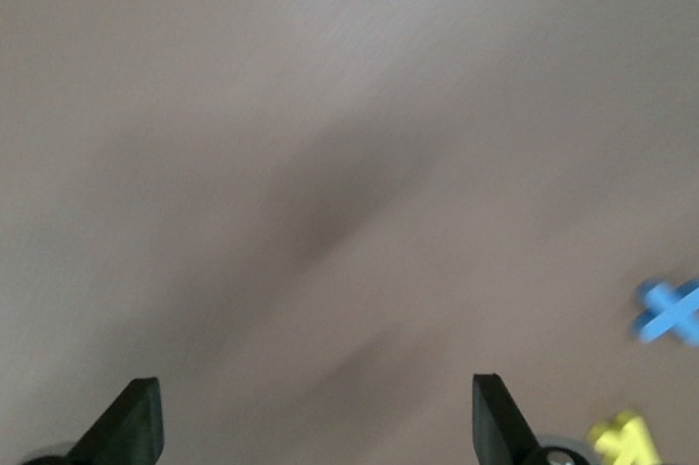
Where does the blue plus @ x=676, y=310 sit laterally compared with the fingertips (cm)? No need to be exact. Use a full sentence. Centering the tool tip on the blue plus @ x=676, y=310 calls for a sideways translation of 15 centimetres to the right.
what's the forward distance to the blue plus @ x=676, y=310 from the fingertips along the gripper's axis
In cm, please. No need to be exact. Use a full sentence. Ignoring sideways offset, the blue plus @ x=676, y=310 is ahead of the fingertips along the approach axis by 7 centimetres.
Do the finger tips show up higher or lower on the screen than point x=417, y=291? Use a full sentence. The finger tips are lower in the picture.
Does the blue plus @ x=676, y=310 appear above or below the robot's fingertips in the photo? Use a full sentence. The blue plus @ x=676, y=310 appears above the robot's fingertips in the photo.
